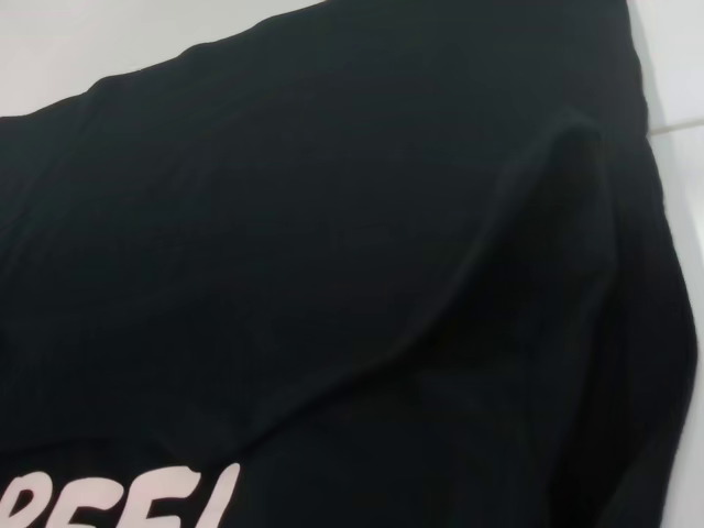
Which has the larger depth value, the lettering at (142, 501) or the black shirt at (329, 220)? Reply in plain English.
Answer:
I think the black shirt.
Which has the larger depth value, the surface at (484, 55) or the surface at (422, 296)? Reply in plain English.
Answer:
I think the surface at (484, 55).
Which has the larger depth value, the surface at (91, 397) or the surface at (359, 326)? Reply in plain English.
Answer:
I think the surface at (91, 397).
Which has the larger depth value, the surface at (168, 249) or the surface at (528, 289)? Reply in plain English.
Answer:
I think the surface at (168, 249).
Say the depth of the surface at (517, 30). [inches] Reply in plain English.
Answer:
Roughly 14.3in from the viewpoint.
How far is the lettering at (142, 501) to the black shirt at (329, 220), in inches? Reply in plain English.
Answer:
Just about 6.0in.
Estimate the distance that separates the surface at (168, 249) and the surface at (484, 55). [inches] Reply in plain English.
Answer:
About 8.1in, straight-line.
